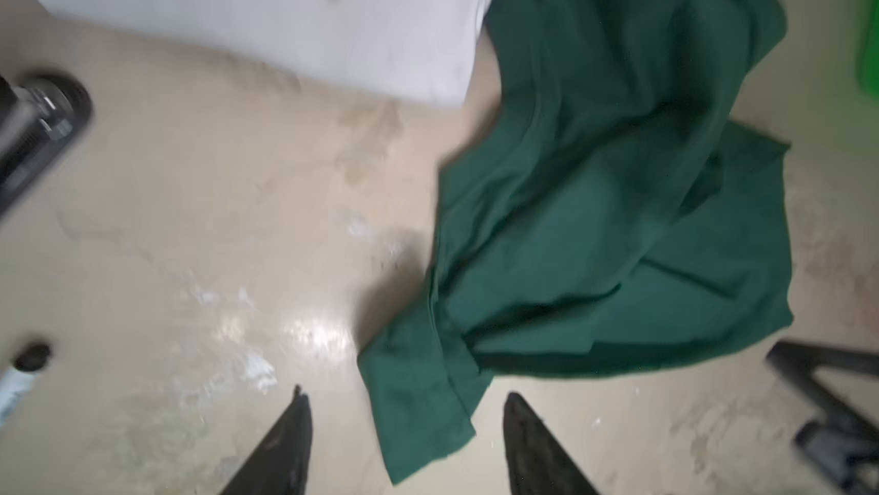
Using clock directions with 12 straight ahead, is the green cloth at column 613, row 239 nearer 3 o'clock or 9 o'clock for someone behind the camera facing the same way?
[a] 3 o'clock
[b] 9 o'clock
[a]
Which side edge of the image is the marker at column 7, row 387 not close to, left or right?
[a] left
[b] right
[b]
